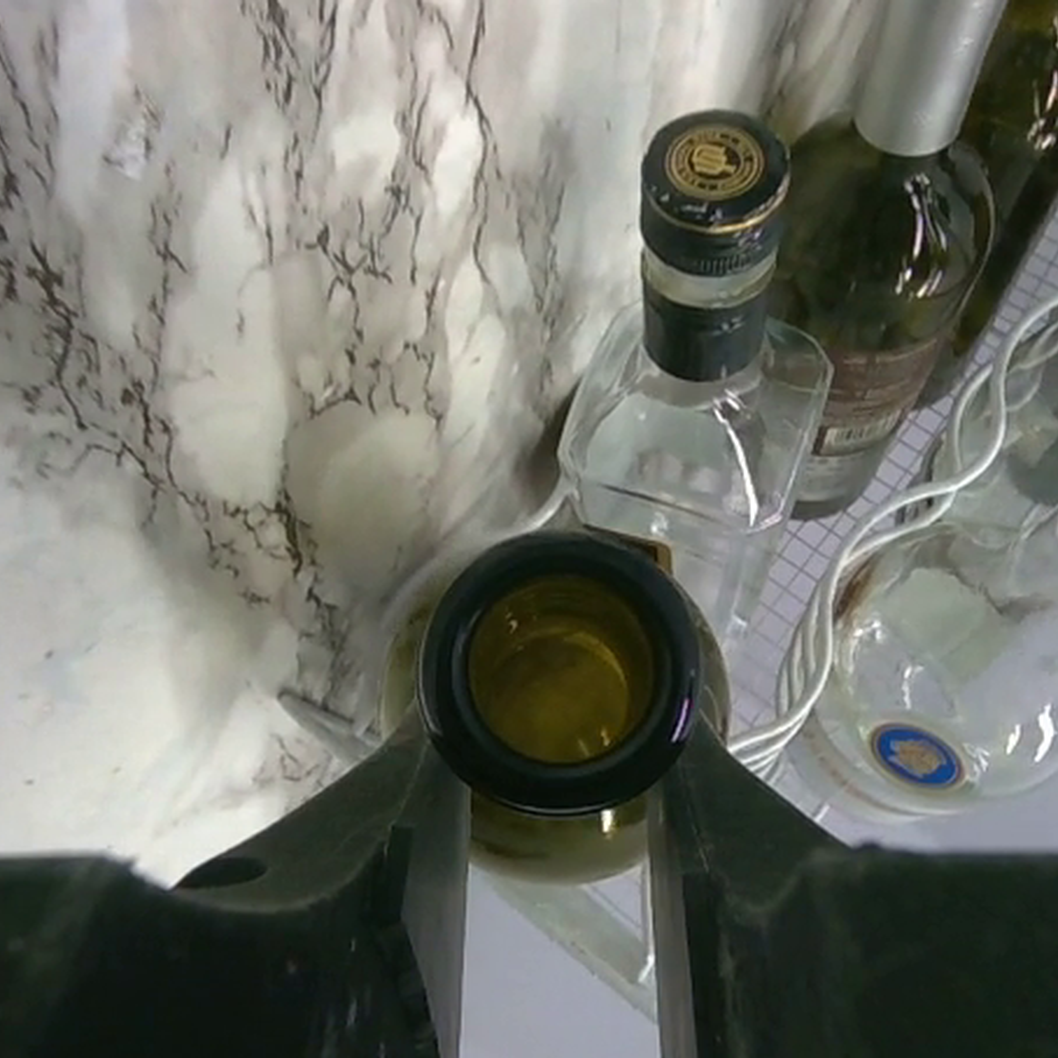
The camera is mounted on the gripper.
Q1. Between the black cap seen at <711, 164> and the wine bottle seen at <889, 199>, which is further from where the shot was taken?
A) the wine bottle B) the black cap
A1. A

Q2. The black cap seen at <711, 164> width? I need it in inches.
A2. 1.0 inches.

